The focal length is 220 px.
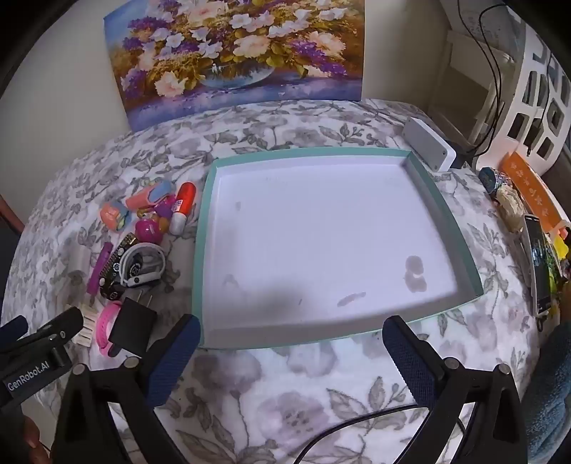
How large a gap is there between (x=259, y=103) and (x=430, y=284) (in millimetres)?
482

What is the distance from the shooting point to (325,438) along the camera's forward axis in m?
0.139

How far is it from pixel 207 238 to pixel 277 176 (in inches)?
4.87

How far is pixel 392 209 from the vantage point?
0.252 m

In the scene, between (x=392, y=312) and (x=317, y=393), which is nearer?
(x=317, y=393)

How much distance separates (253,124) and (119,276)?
33.9cm

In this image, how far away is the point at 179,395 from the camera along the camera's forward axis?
0.159 meters

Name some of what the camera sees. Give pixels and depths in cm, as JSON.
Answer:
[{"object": "tray", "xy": [445, 221], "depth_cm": 22.6}]

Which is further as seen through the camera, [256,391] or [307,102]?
[307,102]

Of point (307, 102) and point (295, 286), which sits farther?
point (307, 102)

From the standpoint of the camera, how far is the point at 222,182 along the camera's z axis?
28.2 centimetres

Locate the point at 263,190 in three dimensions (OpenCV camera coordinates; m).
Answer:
(-0.033, -0.077, 0.270)

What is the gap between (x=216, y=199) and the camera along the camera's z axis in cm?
26.5

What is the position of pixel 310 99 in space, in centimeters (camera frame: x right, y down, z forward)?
(4.7, -34.6, 41.3)

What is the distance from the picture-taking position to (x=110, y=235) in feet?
0.833

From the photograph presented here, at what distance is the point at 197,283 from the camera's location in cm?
18.9

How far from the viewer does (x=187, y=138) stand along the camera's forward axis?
0.353m

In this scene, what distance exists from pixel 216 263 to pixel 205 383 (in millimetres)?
124
